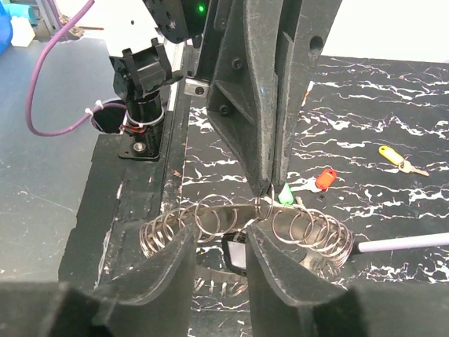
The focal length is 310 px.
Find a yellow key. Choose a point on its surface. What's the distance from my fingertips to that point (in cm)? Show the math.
Where the fingertips would meet: pixel (221, 231), depth ≈ 14.9 cm
Yellow key: pixel (386, 152), depth ≈ 55.7 cm
Ahead = object depth - fingertip depth = 55.7 - 14.9 = 40.8 cm
Right of the fingertips ≈ 29.8 cm
Down from the fingertips ≈ -9.1 cm
Straight-line distance = sqrt(ahead^2 + right^2 + down^2) = sqrt(40.8^2 + 29.8^2 + (-9.1)^2) = 51.3 cm
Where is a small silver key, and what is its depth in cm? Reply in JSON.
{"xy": [406, 167], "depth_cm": 54.0}
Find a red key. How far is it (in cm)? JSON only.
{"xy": [327, 177], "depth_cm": 51.4}
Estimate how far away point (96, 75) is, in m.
0.64
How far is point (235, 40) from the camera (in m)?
0.17
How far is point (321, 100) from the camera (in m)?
0.64
